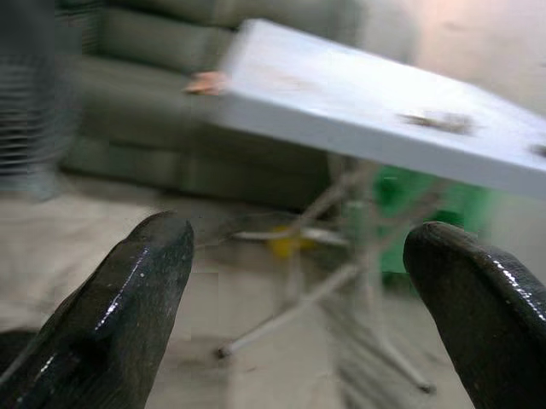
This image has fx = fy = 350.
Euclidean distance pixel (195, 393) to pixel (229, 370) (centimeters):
9.5
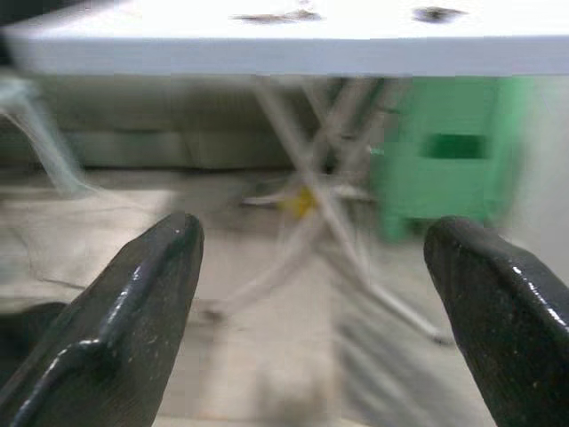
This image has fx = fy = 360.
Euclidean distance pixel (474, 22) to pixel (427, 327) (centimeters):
70.5
